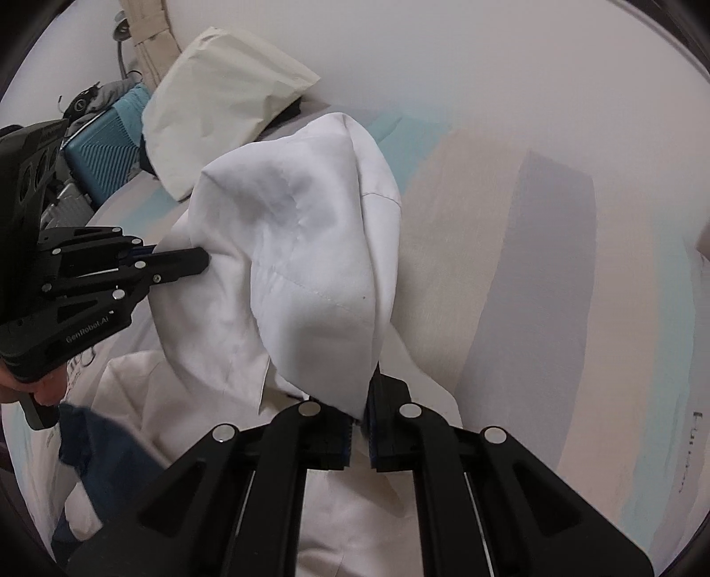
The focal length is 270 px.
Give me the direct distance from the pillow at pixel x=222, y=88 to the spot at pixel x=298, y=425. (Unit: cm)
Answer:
About 55 cm
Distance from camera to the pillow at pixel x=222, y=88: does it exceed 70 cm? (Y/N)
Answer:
N
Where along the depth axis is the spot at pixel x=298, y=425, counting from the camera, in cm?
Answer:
About 7 cm
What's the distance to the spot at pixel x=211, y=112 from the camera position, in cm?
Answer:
About 37 cm
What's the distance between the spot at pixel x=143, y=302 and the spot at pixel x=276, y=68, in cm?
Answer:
About 47 cm
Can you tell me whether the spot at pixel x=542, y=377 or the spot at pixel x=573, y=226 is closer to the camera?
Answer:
The spot at pixel x=542, y=377
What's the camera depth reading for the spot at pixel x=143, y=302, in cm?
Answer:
About 31 cm
